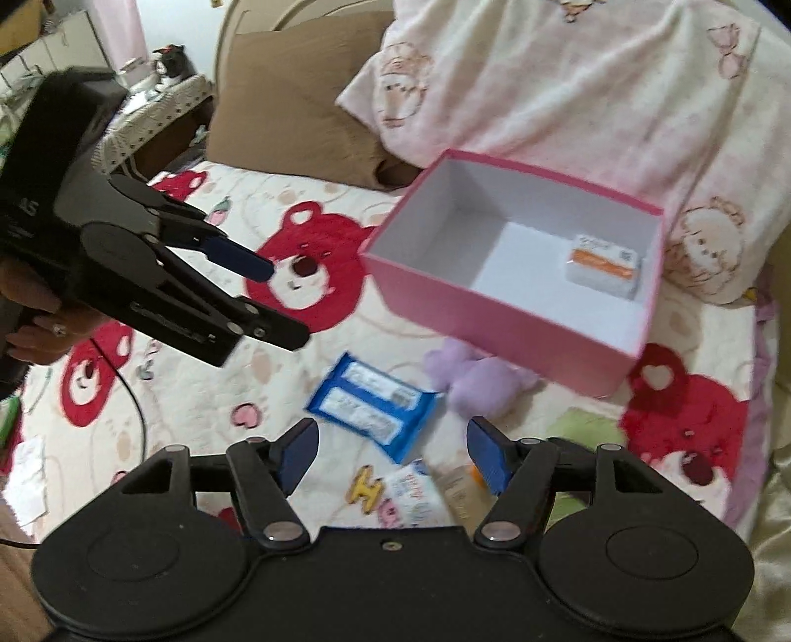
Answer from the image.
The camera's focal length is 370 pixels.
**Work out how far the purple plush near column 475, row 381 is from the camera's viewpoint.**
Estimated at 13.8 inches.

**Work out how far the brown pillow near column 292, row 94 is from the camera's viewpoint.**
Estimated at 22.6 inches.

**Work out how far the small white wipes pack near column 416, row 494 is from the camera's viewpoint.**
Estimated at 12.7 inches.

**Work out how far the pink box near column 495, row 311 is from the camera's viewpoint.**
Estimated at 12.3 inches.

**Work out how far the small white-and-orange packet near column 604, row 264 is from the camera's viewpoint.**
Estimated at 14.8 inches.

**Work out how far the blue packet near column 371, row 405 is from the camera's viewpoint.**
Estimated at 15.2 inches.

